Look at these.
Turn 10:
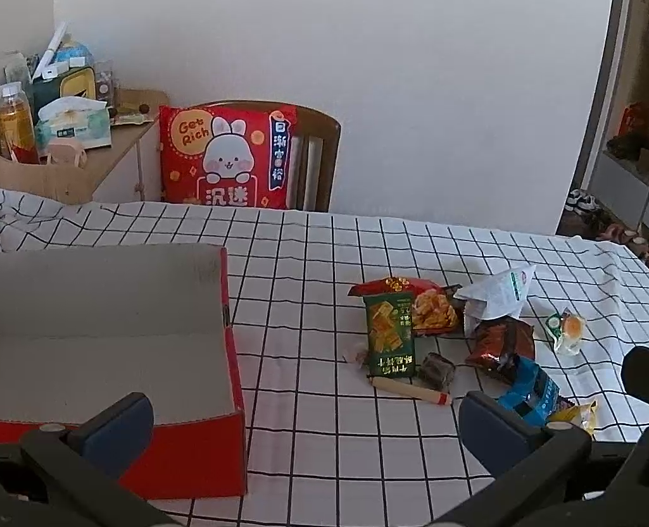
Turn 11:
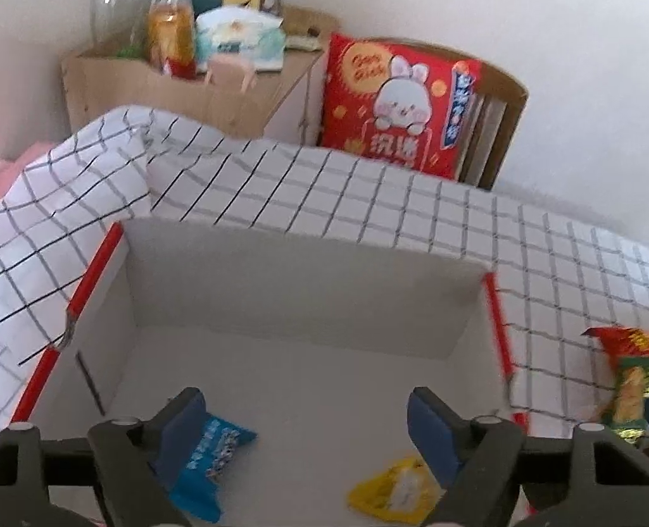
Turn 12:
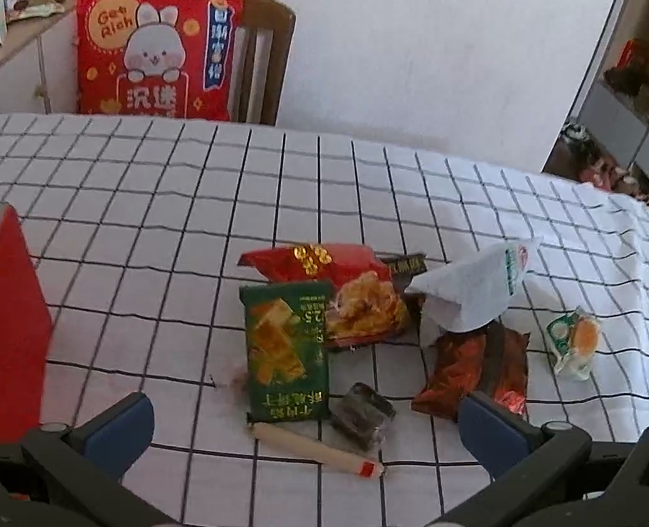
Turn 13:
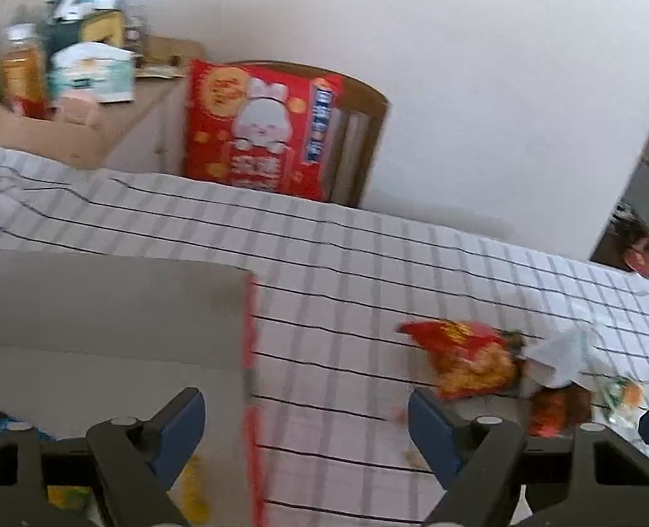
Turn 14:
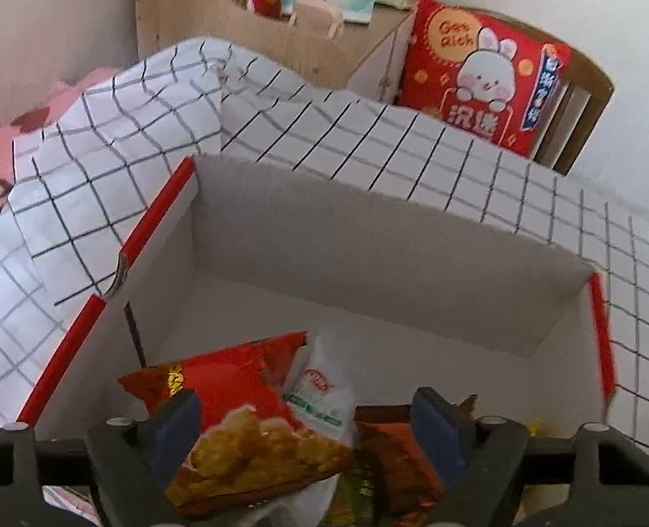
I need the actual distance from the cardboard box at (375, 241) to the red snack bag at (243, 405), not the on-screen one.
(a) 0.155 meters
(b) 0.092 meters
(a)

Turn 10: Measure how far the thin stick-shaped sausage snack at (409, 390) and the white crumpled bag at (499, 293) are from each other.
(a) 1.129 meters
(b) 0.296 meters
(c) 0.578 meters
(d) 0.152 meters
(d)

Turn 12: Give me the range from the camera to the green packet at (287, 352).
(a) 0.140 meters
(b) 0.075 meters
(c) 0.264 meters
(c)

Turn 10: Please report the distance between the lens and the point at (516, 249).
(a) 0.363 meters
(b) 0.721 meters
(b)

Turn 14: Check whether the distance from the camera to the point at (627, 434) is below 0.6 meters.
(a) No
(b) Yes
(b)

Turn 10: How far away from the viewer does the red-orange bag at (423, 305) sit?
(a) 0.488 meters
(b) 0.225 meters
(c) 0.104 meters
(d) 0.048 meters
(a)

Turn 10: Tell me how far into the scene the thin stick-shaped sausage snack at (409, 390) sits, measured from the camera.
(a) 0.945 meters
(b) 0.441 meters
(b)

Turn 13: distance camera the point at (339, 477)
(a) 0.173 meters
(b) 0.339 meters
(b)

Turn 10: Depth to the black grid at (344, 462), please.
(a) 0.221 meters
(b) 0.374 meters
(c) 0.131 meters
(b)

